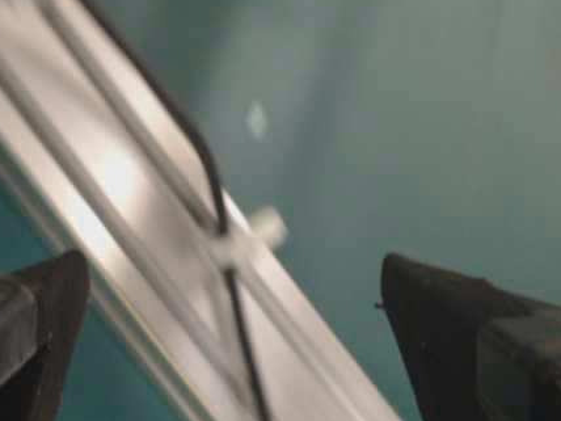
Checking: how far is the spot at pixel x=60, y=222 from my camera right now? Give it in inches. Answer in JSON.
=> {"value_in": 11.2}
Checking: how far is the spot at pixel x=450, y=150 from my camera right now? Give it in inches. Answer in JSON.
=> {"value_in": 16.2}
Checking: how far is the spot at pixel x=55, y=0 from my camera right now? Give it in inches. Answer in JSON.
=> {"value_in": 12.0}
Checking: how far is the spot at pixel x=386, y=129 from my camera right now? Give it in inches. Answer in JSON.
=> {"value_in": 15.7}
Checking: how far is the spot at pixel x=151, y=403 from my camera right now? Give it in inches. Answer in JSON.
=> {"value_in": 12.1}
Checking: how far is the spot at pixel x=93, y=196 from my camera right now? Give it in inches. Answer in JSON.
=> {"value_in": 11.5}
